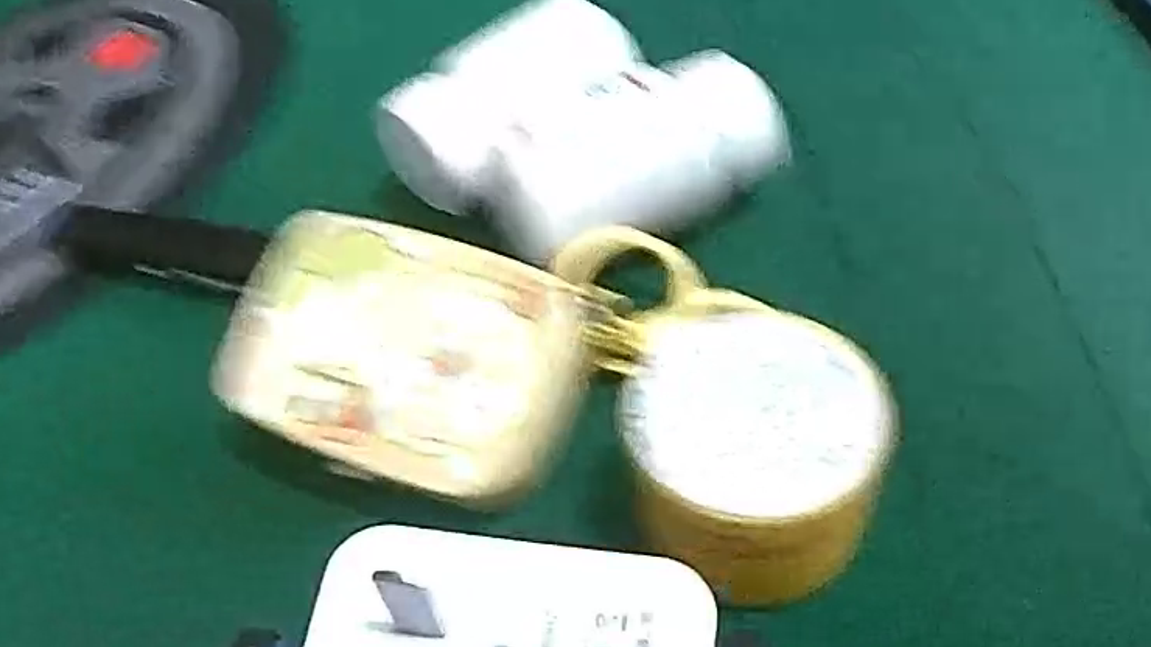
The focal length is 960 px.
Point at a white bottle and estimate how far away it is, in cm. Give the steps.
Position in the image: (658, 146)
Edges: (599, 86), (670, 233)
Apparent size = √((670 − 599)² + (233 − 86)²) = 163 px
Real size ≈ 3.5 cm
Distance = focal length × real size ÷ apparent size = 960 × 3.5 ÷ 163 = 20.6 cm
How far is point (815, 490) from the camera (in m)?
0.132
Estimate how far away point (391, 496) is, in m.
0.186
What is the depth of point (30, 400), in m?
0.220
